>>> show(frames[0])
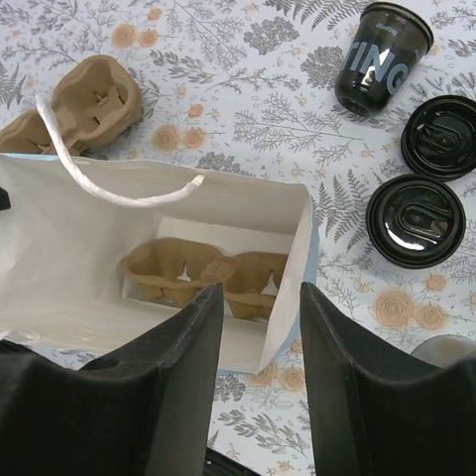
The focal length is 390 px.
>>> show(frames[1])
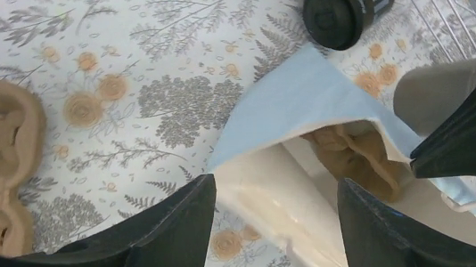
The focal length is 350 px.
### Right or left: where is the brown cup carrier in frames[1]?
left

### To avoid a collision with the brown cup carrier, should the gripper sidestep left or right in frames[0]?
right

